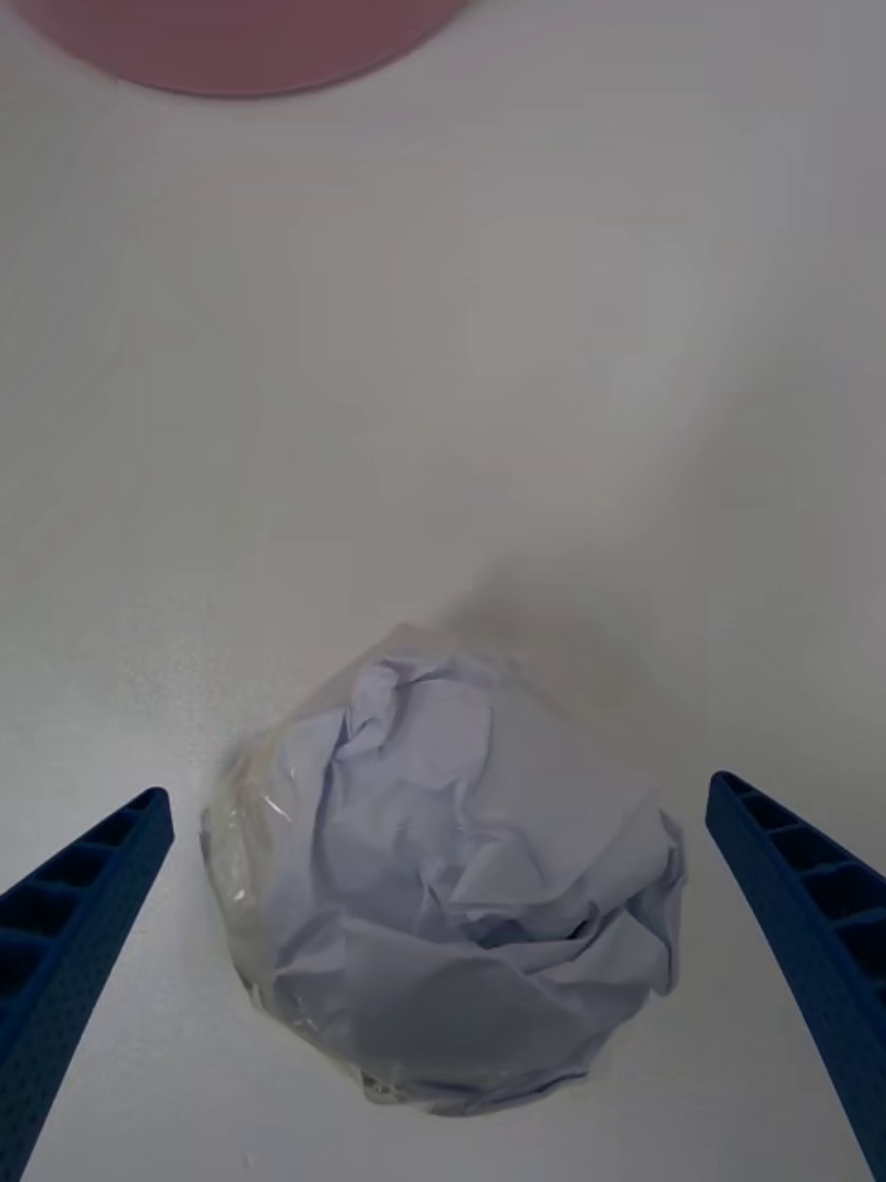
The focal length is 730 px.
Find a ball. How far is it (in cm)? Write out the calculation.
Location: (454, 889)
Edge pixels: (304, 1040), (577, 728)
Size in pixels = √((577 - 304)² + (1040 - 728)²) = 415 px
True size ≈ 5.5 cm
Distance from the camera = focal length × true size / size in pixels = 730 × 5.5 / 415 = 9.7 cm
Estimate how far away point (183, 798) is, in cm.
15.9
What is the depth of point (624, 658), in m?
0.17
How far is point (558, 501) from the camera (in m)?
0.17
